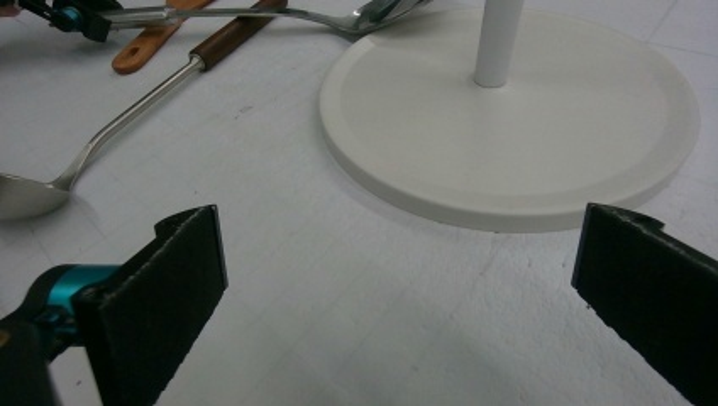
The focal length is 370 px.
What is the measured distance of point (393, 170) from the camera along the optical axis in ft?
0.587

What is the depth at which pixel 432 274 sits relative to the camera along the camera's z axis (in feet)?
0.498

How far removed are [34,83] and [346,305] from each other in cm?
34.4

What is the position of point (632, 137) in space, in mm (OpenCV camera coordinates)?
(131, -31, 175)

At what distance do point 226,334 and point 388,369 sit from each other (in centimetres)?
6.5

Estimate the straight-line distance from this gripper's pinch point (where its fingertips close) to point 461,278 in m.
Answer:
0.055

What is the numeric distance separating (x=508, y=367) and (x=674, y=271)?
0.076m

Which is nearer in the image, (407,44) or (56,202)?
(56,202)

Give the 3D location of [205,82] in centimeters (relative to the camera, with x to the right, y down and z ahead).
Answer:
(-11.7, -9.2, 27.9)

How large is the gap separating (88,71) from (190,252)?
0.333m

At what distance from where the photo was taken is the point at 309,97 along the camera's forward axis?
250mm

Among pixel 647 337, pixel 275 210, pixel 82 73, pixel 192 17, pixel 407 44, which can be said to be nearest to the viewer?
pixel 647 337

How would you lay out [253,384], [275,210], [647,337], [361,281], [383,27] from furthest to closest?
[383,27], [275,210], [361,281], [253,384], [647,337]

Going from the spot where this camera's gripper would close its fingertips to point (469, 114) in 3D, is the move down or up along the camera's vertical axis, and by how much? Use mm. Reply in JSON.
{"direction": "up", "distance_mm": 54}

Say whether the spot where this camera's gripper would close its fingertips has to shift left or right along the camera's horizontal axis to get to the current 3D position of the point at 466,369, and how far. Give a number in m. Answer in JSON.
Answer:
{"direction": "right", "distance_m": 0.028}

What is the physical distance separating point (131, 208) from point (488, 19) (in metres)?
0.215

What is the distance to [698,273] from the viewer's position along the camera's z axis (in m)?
0.061

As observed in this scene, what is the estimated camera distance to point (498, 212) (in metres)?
0.156

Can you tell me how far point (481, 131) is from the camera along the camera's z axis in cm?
19.0

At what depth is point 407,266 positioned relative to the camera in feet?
0.512

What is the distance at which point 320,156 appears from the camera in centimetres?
20.8

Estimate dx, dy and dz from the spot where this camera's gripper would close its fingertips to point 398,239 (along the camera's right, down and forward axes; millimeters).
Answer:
(9, 10, 53)

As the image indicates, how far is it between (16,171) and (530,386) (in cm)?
30.5

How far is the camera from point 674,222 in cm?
15.6

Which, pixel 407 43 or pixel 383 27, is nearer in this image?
pixel 407 43

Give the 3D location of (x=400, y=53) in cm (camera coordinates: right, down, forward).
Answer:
(2.8, -10.2, 25.3)

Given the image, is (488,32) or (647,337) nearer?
(647,337)
